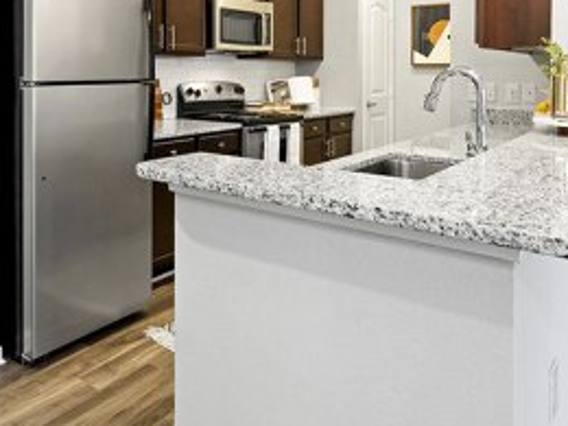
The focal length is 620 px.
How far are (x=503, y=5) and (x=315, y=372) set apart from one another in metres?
2.07

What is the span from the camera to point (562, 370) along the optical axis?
163cm

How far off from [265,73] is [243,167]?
395cm

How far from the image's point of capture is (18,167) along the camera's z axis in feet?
8.19

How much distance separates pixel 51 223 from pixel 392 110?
13.3 ft

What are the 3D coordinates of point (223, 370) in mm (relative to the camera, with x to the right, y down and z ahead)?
(-154, 372, 1567)

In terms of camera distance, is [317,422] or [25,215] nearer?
[317,422]

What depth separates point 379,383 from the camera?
1318 millimetres

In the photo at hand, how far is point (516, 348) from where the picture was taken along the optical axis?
45.6 inches

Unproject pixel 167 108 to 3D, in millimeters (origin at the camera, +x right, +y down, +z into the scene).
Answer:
(-848, -758, 4352)

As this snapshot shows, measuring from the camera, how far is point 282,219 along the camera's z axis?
139 centimetres

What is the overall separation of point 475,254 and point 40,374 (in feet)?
6.64

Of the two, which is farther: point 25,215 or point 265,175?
point 25,215

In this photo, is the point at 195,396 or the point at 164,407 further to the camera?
the point at 164,407

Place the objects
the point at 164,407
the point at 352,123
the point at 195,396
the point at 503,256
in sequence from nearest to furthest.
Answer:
the point at 503,256 → the point at 195,396 → the point at 164,407 → the point at 352,123

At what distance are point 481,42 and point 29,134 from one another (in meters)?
2.04

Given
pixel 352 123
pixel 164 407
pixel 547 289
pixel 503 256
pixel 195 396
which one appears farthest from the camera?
pixel 352 123

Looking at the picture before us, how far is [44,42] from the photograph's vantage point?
7.84ft

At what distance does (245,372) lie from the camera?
153 cm

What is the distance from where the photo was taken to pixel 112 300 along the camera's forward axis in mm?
2940

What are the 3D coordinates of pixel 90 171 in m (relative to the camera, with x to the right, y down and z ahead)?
(-0.87, -0.19, 2.71)

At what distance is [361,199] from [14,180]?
186 centimetres

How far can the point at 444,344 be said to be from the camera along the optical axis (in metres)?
1.22
